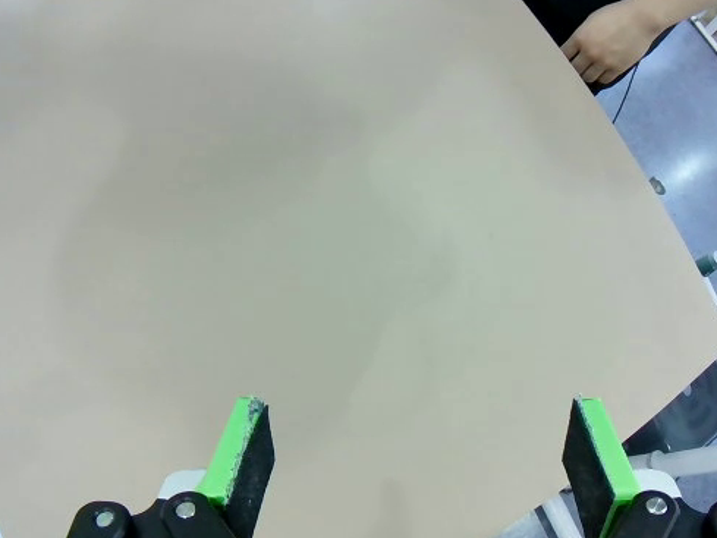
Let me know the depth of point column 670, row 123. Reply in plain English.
77 in.

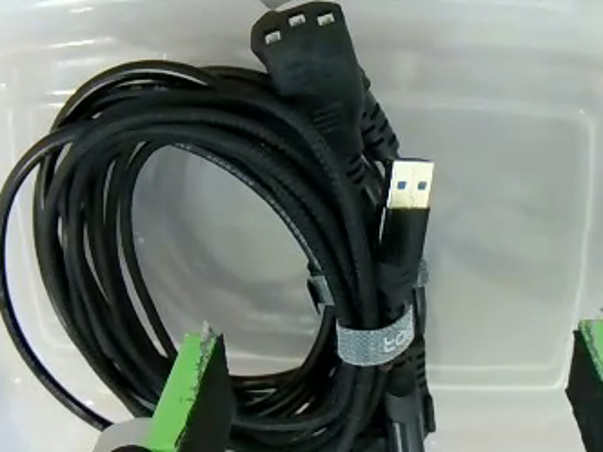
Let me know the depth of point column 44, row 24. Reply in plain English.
10 in.

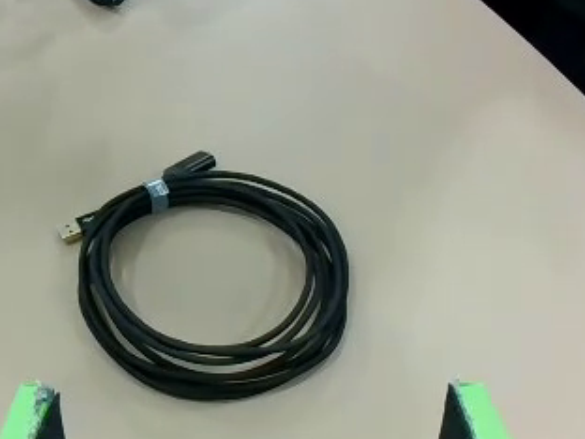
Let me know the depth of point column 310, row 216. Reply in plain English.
16 in.

